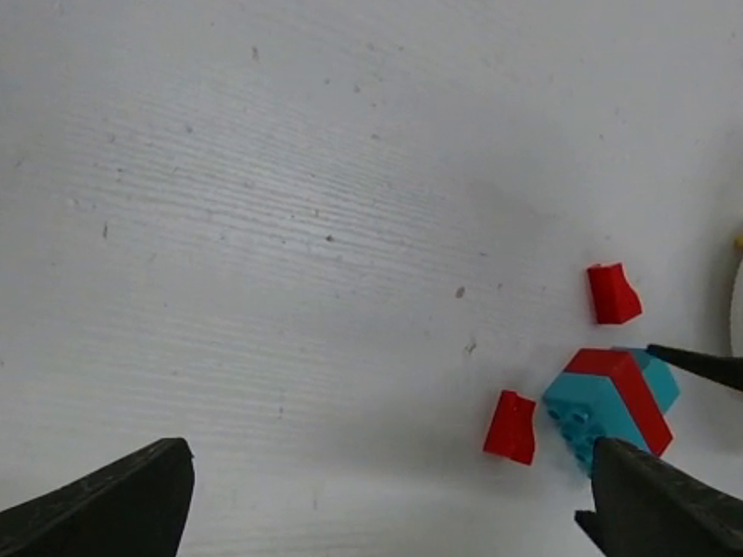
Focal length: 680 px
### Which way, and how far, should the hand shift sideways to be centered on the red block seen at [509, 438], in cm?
Right 5.2 centimetres

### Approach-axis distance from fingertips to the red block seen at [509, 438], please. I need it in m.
Approx. 0.100 metres

